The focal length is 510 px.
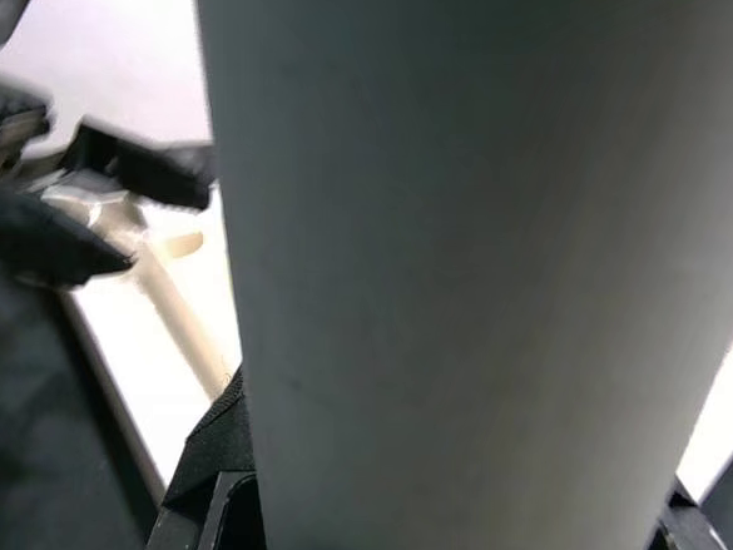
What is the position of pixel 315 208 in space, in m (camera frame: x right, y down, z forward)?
(-0.005, -0.006, 0.045)

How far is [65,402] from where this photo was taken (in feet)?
0.815

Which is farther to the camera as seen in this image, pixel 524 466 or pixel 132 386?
pixel 132 386

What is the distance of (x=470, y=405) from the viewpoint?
48mm

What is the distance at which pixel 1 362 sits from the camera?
25.9 centimetres

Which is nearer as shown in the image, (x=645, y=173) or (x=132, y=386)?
(x=645, y=173)

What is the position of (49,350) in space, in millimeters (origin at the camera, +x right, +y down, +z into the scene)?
(-172, 41, 269)

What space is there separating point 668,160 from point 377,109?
0.023 m

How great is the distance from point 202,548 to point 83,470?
0.207m

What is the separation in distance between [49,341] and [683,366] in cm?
30.3

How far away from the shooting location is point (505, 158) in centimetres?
3.9

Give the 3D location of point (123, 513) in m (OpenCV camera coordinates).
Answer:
(-0.104, 0.102, 0.215)

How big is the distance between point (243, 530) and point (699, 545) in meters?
0.057

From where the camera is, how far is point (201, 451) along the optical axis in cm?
6.9

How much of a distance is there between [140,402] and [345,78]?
24.8 centimetres

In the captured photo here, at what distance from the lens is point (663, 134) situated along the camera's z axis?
0.039 metres

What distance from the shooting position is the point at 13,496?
0.691 ft

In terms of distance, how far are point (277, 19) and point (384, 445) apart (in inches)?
1.60

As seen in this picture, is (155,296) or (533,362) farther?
(155,296)

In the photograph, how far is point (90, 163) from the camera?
0.805 feet

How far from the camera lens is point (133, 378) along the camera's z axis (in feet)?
0.842
